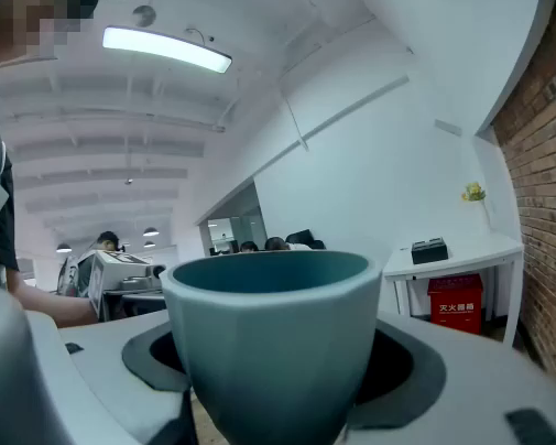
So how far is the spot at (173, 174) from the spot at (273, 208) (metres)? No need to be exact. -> 3.75 m
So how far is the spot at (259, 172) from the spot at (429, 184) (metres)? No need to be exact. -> 2.04 m
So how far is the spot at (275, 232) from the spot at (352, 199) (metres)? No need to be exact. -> 1.16 m
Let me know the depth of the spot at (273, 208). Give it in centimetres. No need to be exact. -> 228 cm
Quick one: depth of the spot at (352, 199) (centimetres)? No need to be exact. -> 150 cm
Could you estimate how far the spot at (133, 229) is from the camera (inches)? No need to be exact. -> 189 in
